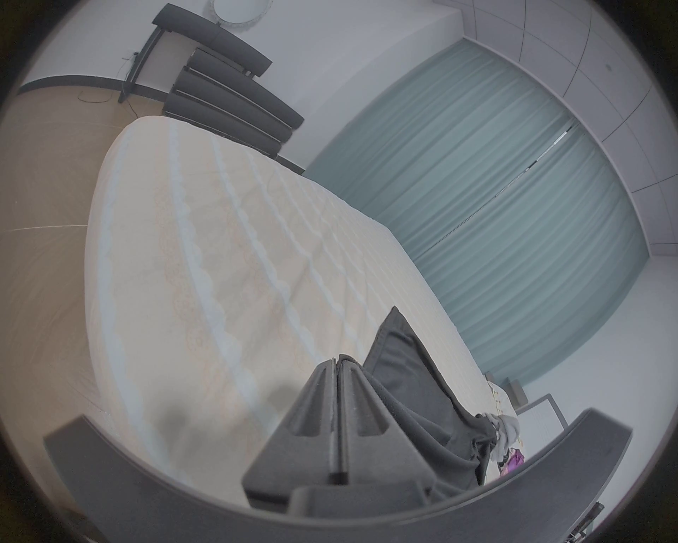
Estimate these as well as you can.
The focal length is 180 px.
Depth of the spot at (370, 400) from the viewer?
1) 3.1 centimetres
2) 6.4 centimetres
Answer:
2) 6.4 centimetres
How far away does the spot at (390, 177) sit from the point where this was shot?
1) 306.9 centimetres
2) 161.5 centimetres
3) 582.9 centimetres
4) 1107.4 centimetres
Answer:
2) 161.5 centimetres
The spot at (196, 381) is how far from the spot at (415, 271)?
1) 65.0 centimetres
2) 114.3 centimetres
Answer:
2) 114.3 centimetres
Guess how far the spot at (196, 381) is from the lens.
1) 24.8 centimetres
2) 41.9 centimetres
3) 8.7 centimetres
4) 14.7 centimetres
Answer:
3) 8.7 centimetres
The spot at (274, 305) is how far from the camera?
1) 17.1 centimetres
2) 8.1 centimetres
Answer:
1) 17.1 centimetres
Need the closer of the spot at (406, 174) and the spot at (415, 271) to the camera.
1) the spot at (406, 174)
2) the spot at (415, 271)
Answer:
2) the spot at (415, 271)
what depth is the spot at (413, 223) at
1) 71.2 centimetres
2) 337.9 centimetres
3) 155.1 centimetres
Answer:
3) 155.1 centimetres
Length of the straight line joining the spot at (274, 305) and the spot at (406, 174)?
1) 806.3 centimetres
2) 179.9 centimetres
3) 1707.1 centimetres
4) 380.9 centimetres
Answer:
2) 179.9 centimetres
